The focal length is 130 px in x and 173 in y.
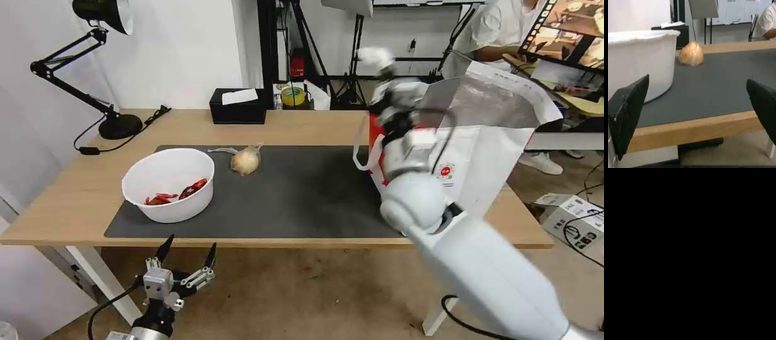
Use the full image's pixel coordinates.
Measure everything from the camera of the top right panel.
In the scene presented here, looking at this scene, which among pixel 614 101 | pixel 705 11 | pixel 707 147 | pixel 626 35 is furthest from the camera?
pixel 705 11

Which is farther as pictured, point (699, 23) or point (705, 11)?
point (699, 23)

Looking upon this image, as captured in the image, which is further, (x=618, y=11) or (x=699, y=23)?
(x=699, y=23)

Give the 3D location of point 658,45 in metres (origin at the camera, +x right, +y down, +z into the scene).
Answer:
(-0.061, -0.051, 0.225)

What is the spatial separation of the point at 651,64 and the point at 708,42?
2867 mm

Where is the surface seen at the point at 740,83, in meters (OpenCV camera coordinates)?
(0.127, -0.002, 0.336)

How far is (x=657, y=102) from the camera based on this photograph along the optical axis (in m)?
0.262

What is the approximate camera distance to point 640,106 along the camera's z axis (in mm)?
111

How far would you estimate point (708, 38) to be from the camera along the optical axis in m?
2.954

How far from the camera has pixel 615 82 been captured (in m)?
0.214

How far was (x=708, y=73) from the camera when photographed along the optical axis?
397 millimetres

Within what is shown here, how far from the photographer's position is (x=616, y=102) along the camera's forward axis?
0.286 ft

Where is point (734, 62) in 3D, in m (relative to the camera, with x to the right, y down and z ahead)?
(0.159, -0.060, 0.482)

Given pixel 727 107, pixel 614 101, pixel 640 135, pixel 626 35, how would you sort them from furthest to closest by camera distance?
1. pixel 626 35
2. pixel 727 107
3. pixel 640 135
4. pixel 614 101

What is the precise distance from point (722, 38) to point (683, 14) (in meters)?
2.315

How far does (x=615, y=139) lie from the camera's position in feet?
0.258

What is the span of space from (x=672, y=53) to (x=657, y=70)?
0.049 meters

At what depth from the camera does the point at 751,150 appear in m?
1.207

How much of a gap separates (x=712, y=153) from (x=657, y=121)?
108.6 cm

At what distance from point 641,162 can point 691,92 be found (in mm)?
939

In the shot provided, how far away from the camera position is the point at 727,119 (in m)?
0.229

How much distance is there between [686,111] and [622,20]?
27.64 inches
